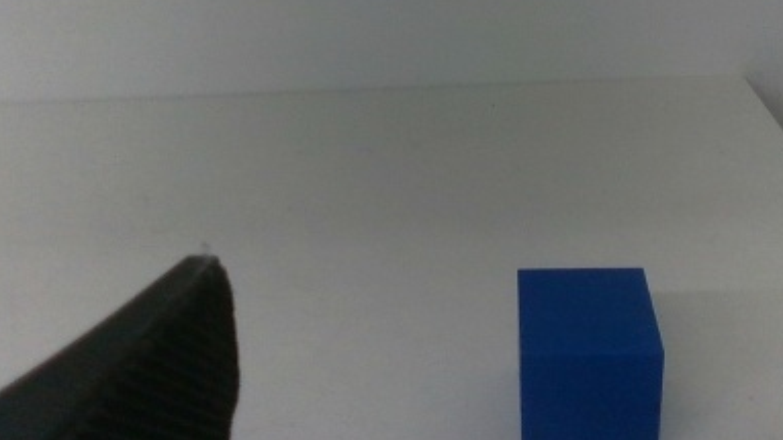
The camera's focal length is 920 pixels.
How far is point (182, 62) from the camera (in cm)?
65.8
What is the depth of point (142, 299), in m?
0.102
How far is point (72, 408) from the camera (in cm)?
8.0
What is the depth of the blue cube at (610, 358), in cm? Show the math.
Real size ≈ 4.9 cm
Edges: (520, 358), (663, 358)
Size in the image = 663 - 520 = 143 px
Distance = focal length * real size / size in the image = 920 * 4.9 / 143 = 31.5 cm
